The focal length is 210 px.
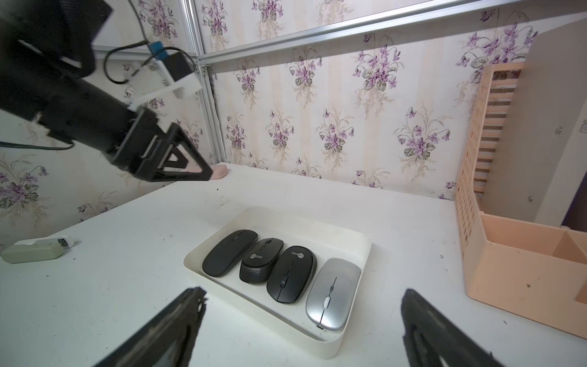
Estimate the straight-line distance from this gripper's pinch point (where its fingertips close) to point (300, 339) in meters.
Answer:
0.180

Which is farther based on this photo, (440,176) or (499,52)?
(440,176)

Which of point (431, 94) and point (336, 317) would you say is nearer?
point (336, 317)

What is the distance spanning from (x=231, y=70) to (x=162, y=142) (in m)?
0.633

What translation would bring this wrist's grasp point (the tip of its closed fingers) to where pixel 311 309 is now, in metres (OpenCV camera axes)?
(0.021, 0.106, 0.177)

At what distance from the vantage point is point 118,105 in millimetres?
229

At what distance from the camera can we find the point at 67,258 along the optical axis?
16.63 inches

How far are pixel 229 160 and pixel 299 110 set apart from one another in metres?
0.418

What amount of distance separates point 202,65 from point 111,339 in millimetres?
791

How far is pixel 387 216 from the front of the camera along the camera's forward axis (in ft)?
1.531

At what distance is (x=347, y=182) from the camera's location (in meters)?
0.660

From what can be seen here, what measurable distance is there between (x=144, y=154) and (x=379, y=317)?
344mm

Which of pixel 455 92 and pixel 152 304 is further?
pixel 455 92

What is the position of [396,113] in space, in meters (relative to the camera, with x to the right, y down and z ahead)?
(0.262, -0.164, 0.531)

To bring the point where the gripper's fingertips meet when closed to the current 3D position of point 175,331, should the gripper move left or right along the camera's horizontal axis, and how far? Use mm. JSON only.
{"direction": "left", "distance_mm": 45}

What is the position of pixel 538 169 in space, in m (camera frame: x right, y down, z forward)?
(0.325, -0.016, 0.274)

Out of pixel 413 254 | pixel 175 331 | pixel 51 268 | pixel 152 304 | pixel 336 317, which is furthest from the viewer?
pixel 51 268

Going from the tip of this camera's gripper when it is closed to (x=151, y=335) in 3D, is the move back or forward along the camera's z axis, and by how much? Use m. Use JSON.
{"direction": "back", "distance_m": 0.027}

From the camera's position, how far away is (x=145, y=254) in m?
0.415

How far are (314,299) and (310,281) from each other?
48 millimetres

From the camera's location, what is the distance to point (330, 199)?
55.2cm

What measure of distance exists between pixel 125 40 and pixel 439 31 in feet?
2.749

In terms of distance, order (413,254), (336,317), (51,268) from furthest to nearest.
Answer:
(51,268)
(413,254)
(336,317)

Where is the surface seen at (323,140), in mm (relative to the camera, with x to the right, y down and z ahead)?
(91, -125, 659)

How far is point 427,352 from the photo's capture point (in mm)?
79

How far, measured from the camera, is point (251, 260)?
1.122ft

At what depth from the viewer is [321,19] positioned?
55.0 cm
